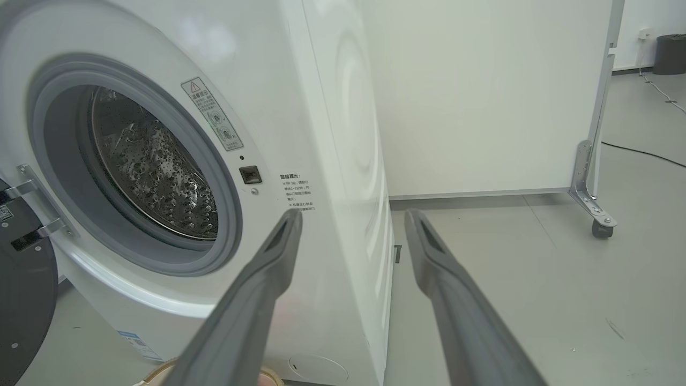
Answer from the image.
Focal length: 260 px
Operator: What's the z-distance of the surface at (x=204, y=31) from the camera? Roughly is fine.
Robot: I'd estimate 9 inches.
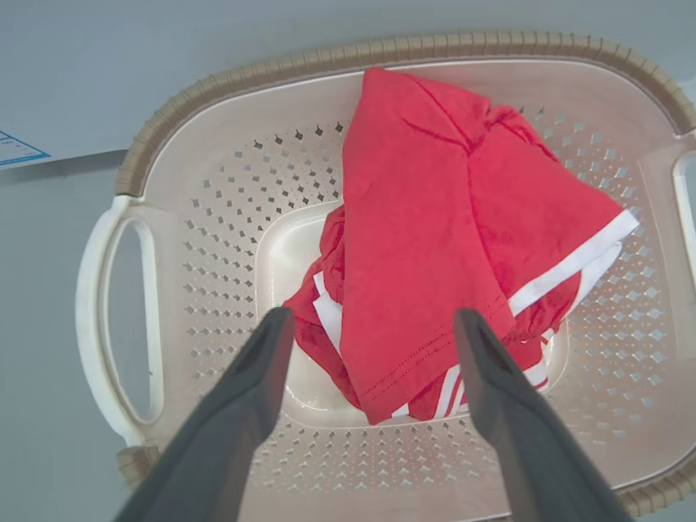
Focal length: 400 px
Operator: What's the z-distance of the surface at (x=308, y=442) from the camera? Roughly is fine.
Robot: I'd estimate 9 inches.
